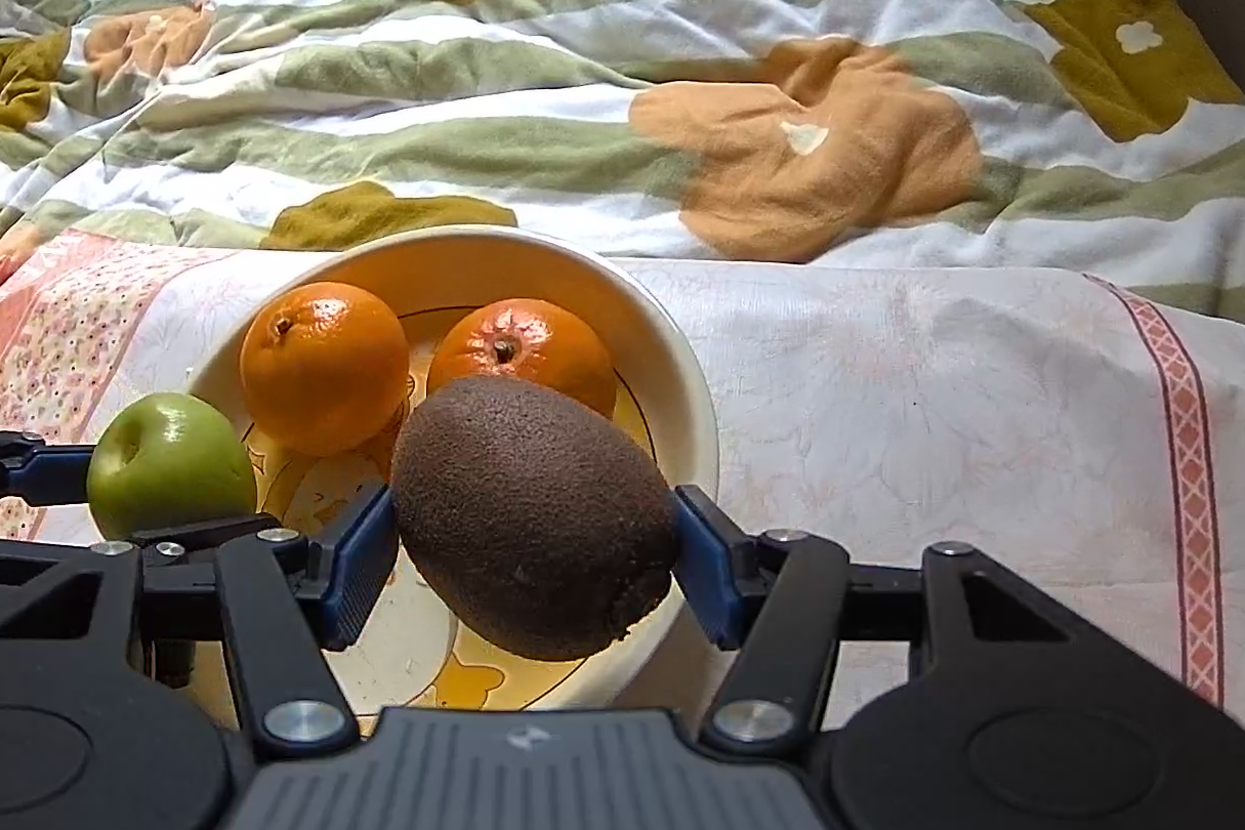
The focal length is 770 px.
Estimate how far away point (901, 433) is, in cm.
22.9
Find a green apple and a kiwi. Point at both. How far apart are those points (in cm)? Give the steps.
Green apple: at (169, 463), depth ≈ 18.8 cm
Kiwi: at (534, 513), depth ≈ 11.7 cm
Gap in the image plane ≈ 9.7 cm
Depth gap = 18.8 − 11.7 = 7.1 cm
Distance = √(gap in the image plane² + depth gap²) = √(9.7² + 7.1²) = 12.0 cm
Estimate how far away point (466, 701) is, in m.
0.207
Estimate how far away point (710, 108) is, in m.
0.601
